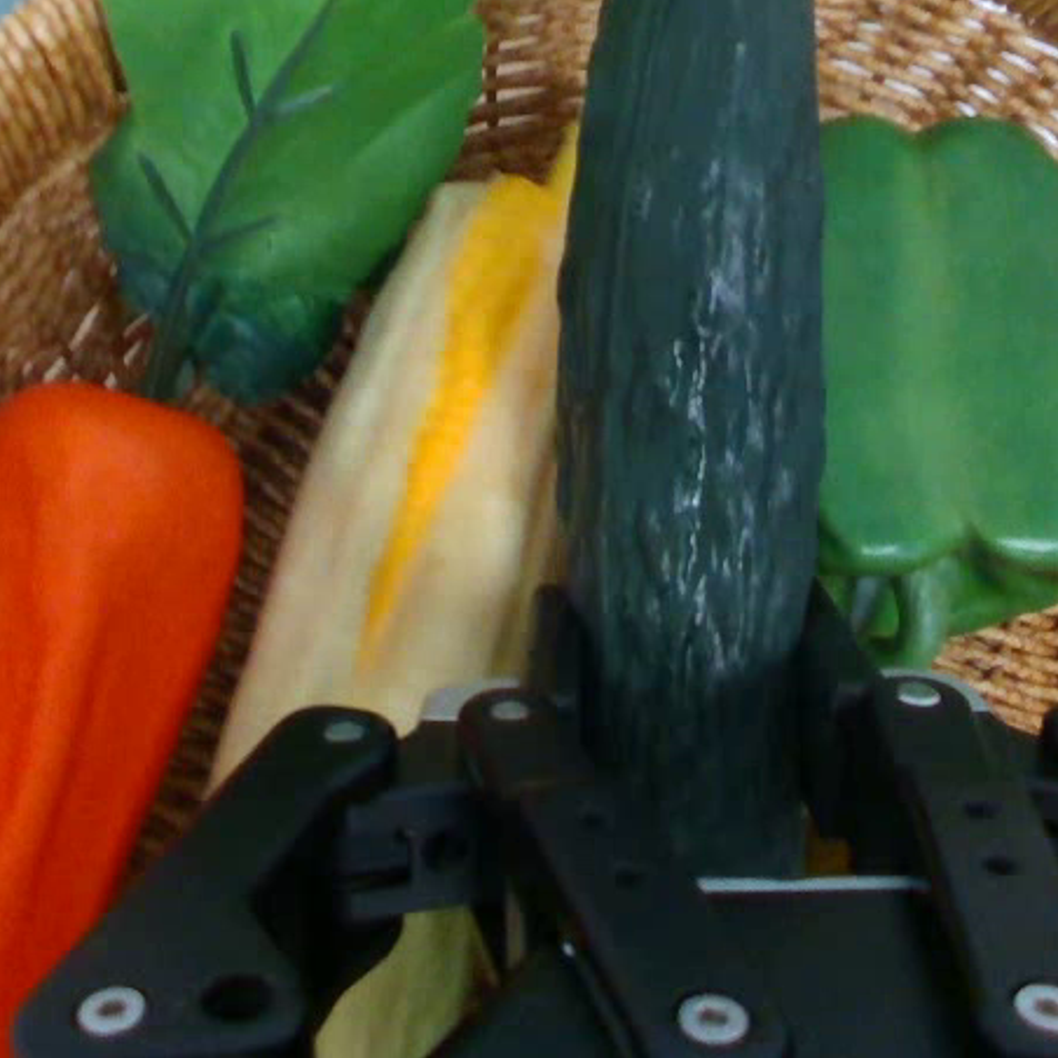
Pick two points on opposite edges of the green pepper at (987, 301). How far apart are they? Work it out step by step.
Real span ≈ 8.0 cm
Endpoints: (987, 120), (987, 626)
Apparent span = 626 − 120 = 506 px
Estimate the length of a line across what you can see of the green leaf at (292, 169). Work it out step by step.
Real span ≈ 5.6 cm
Endpoints: (92, 168), (445, 171)
Apparent span = √((445 − 92)² + (171 − 168)²) = 353 px
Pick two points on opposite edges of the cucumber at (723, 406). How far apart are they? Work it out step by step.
Real span ≈ 3.3 cm
Endpoints: (558, 406), (822, 406)
Apparent span = 822 − 558 = 264 px
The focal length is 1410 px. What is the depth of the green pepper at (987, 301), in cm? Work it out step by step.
Distance = focal length × real span ÷ apparent span = 1410 × 8.0 ÷ 506 = 22.3 cm
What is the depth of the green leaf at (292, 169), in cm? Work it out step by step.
Distance = focal length × real span ÷ apparent span = 1410 × 5.6 ÷ 353 = 22.4 cm
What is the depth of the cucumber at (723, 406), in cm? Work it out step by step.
Distance = focal length × real span ÷ apparent span = 1410 × 3.3 ÷ 264 = 17.6 cm
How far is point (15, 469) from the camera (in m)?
0.209
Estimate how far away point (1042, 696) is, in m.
0.266
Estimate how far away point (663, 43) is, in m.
0.170
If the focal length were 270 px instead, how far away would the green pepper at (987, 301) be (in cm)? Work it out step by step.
Distance = focal length × real span ÷ apparent span = 270 × 8.0 ÷ 506 = 4.3 cm
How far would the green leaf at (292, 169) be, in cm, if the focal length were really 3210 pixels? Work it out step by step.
Distance = focal length × real span ÷ apparent span = 3210 × 5.6 ÷ 353 = 50.9 cm
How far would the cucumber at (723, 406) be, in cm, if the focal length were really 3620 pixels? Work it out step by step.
Distance = focal length × real span ÷ apparent span = 3620 × 3.3 ÷ 264 = 45.2 cm
